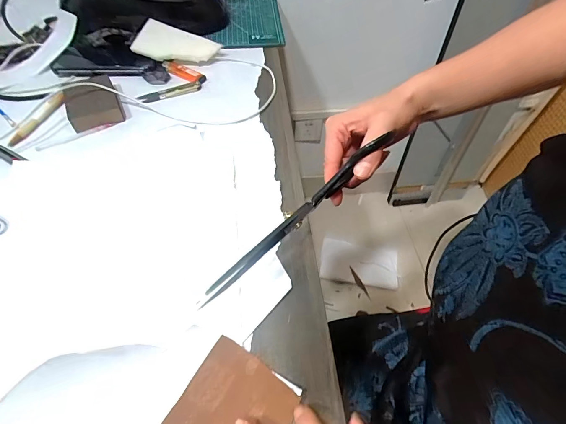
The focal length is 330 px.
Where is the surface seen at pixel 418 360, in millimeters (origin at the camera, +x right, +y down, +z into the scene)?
(123, 135, 299)

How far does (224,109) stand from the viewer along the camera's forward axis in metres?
0.522

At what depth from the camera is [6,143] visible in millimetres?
455

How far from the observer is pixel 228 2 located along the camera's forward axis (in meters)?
0.730

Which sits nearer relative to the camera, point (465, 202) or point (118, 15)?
point (118, 15)

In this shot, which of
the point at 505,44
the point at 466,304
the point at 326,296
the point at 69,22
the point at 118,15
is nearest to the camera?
the point at 466,304

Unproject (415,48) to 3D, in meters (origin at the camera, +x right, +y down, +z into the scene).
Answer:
(0.367, -0.453, 0.916)

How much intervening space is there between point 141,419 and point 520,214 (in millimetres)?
313

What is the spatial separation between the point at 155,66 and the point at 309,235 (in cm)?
42.0

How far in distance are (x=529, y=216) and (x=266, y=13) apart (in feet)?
2.227

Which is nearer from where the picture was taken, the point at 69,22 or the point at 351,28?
the point at 69,22

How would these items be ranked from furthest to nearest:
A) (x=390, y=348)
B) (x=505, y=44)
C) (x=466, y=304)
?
1. (x=390, y=348)
2. (x=505, y=44)
3. (x=466, y=304)

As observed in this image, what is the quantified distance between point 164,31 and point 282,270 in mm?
476

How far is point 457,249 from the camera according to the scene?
0.790ft

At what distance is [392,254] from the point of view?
1176 millimetres

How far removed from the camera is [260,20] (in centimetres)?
67.3

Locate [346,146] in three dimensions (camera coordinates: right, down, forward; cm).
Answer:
(7.0, -7.1, 36.2)

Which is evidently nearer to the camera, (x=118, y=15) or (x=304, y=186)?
(x=118, y=15)

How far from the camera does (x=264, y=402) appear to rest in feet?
0.896

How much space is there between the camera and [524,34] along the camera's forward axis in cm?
33.8

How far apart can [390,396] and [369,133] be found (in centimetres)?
27.0

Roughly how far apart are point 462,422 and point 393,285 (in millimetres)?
982

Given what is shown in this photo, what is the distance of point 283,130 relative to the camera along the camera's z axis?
1.755 ft
